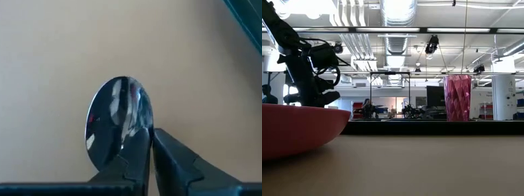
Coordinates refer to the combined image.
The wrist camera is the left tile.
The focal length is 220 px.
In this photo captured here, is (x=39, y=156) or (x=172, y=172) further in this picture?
(x=39, y=156)

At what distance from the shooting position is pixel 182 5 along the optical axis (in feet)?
0.434

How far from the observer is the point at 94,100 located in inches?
4.45

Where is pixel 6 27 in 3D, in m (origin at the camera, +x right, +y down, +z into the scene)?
(-0.077, -0.044, 0.134)

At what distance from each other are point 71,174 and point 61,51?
0.072m

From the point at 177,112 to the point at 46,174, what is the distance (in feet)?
0.262

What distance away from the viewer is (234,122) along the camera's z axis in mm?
119

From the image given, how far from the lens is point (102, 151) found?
0.106m

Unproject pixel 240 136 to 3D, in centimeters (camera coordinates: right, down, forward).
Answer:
(6.0, 2.1, 11.8)

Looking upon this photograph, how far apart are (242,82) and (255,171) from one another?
49mm

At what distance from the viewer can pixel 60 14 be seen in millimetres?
134

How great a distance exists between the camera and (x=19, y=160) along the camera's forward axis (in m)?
0.120

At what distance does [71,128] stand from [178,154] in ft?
0.227

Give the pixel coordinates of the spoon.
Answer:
(118, 121)

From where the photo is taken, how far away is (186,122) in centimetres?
12.0

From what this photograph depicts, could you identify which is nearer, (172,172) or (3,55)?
(172,172)

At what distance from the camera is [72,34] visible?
0.132 metres
